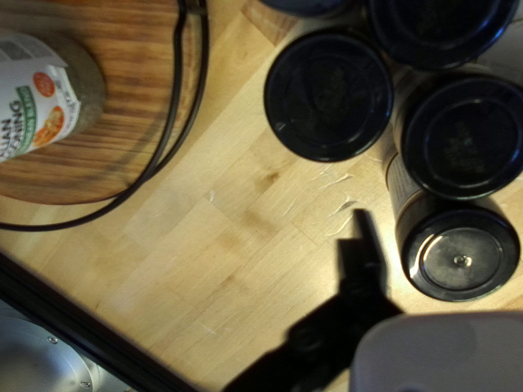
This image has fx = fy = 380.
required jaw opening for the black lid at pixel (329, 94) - 43 mm.
